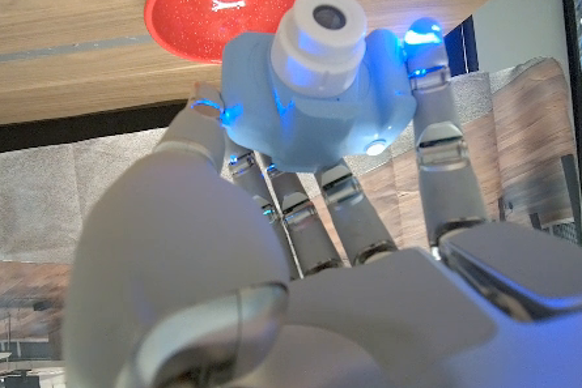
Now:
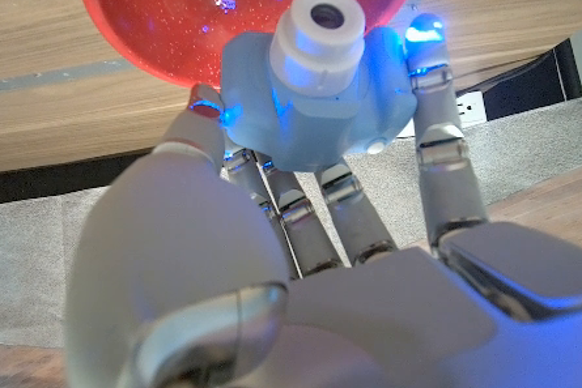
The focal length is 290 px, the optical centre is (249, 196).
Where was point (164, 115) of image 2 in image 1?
[165, 77]
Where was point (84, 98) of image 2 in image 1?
[104, 62]
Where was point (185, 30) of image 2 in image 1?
[190, 22]
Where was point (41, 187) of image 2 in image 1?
[52, 136]
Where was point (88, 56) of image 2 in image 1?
[115, 33]
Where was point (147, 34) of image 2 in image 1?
[169, 27]
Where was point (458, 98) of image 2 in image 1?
hidden
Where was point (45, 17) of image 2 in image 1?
[94, 8]
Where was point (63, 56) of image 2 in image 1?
[98, 33]
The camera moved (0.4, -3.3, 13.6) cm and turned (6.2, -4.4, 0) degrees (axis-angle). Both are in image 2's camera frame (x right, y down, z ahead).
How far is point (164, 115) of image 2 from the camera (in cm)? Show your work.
In image 1: (165, 77)
Lens distortion: small, but non-square pixels can throw off triangulation
Depth by eye ≈ 39.1 cm
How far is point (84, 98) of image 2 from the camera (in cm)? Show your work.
In image 1: (104, 62)
Lens distortion: small, but non-square pixels can throw off triangulation
Depth by eye ≈ 32.5 cm
